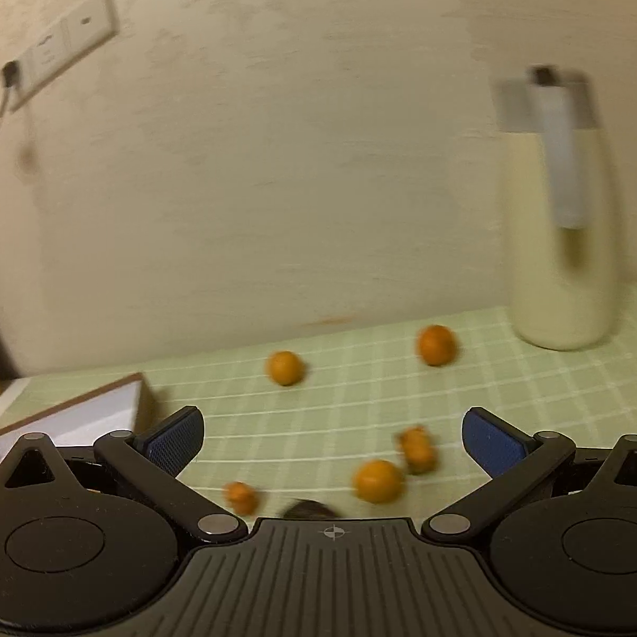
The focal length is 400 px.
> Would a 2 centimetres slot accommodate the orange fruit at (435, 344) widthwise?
No.
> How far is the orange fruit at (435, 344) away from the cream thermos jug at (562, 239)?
16.2 centimetres.
